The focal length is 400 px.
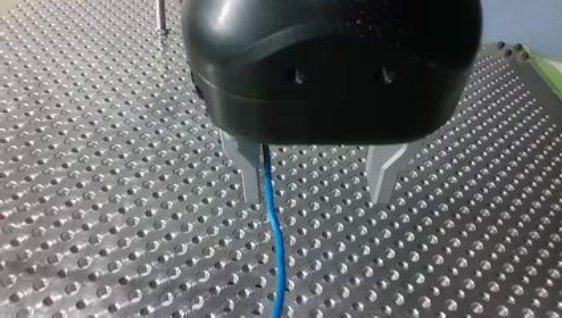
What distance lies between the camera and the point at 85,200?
31.5cm

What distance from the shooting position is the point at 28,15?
0.52 metres

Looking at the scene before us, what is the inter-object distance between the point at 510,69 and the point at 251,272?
1.815ft

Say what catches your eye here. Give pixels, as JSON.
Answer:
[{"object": "blue cable", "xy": [275, 232]}]

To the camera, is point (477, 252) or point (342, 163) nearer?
point (477, 252)

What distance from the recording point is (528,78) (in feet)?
2.01

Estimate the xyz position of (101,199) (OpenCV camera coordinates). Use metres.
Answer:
(-0.144, 0.025, 0.318)

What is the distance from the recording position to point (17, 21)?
506 mm

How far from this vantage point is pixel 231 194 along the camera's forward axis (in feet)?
1.13

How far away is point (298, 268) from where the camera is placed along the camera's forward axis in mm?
298

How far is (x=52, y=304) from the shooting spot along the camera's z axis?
25.2 centimetres

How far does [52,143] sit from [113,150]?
50 mm

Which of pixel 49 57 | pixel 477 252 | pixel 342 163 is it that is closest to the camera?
pixel 477 252

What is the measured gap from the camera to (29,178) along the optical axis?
12.83 inches

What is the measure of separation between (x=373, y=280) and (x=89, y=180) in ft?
0.78

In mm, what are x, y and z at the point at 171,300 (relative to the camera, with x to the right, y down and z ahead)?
(-74, 87, 266)

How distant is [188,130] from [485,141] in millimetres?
333

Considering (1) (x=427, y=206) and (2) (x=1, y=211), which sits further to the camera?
(1) (x=427, y=206)
